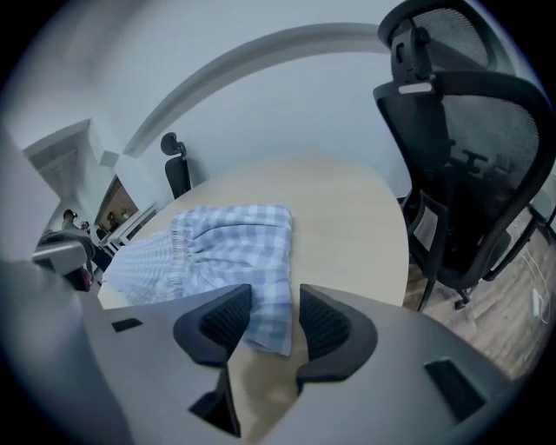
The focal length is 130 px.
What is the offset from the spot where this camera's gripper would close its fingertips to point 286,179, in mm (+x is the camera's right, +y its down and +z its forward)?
(35, -159, 221)

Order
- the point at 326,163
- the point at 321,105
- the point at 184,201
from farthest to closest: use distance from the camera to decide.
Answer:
the point at 321,105 > the point at 184,201 > the point at 326,163

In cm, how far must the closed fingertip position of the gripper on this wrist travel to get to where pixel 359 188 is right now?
21.8

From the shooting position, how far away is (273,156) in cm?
98.2

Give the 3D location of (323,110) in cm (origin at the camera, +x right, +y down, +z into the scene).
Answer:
(33.8, -77.2, 73.2)

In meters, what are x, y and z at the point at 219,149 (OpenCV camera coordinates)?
(-0.476, -0.610, 0.986)

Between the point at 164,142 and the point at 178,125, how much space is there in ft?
1.178

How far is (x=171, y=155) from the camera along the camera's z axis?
2.442 ft

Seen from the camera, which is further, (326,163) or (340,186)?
(326,163)

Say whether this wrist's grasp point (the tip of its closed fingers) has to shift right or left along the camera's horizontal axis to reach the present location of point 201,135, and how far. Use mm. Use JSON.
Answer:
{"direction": "left", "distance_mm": 619}

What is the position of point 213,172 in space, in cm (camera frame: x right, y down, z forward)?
(-58.1, -45.2, 112.3)

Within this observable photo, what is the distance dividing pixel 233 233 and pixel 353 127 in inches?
44.04

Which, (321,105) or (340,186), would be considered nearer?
(340,186)

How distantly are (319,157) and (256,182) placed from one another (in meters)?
0.246

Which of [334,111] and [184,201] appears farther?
[334,111]

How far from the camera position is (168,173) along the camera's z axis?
0.706 m

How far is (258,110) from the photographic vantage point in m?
0.787

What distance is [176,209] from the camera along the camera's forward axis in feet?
1.633

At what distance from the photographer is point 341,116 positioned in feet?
2.405

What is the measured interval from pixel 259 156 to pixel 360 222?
1.026 metres

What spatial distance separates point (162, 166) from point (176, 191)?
2.362 ft

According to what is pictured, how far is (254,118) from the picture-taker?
2.704 feet

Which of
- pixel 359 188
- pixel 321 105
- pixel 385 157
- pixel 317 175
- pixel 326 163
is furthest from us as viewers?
pixel 385 157

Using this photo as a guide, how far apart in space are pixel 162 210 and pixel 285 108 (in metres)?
1.029

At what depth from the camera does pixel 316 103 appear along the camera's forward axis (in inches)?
27.93

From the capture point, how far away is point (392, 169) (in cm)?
87.9
